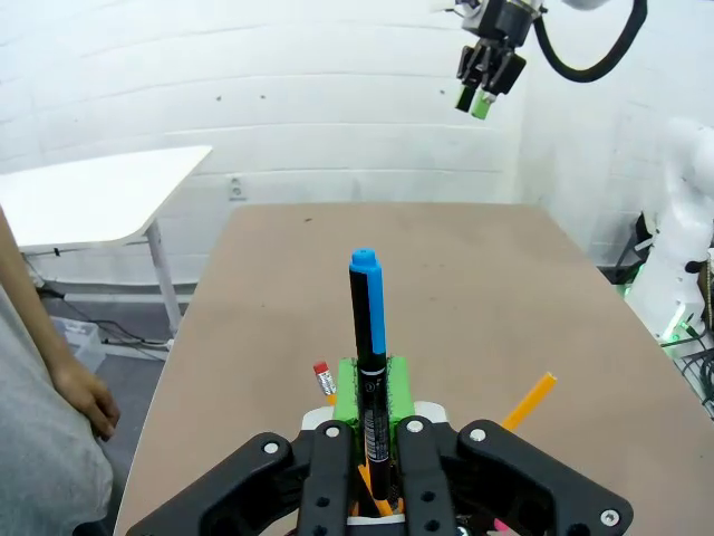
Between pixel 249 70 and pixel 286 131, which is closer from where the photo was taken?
pixel 249 70

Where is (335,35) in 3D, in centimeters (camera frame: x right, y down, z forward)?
(-8.1, -91.5, 137.1)

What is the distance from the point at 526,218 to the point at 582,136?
1249 mm

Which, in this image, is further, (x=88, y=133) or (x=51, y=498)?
(x=88, y=133)

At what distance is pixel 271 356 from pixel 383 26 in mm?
1423

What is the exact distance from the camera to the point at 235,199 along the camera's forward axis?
1716 mm

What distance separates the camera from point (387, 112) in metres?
1.550

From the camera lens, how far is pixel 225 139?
1.562 metres

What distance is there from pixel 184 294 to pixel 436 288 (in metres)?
1.655

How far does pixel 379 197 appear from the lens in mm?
1753

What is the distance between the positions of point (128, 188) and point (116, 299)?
1.358m

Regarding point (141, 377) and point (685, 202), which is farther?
point (141, 377)

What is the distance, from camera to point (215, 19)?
129.1cm

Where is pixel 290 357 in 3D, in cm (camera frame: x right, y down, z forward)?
(-6.7, 8.6, 40.3)

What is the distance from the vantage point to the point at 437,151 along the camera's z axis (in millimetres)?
1644

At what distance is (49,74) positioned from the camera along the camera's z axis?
4.214ft

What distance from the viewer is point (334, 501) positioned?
3.11 inches
